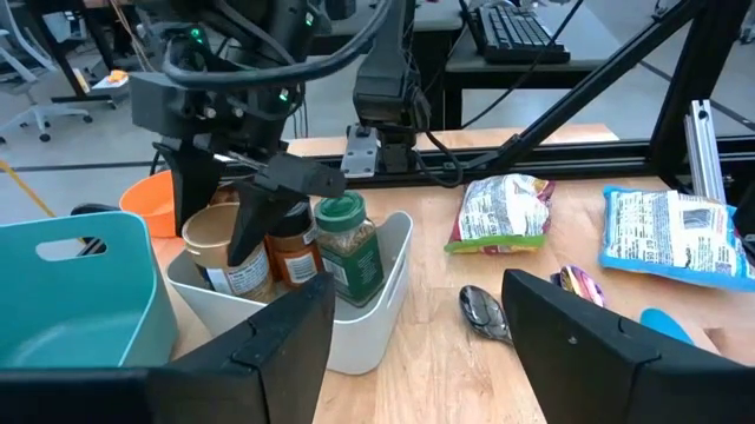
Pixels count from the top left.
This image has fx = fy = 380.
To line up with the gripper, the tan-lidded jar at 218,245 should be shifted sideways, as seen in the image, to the right.
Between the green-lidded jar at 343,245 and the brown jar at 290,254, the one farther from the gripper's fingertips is the brown jar.
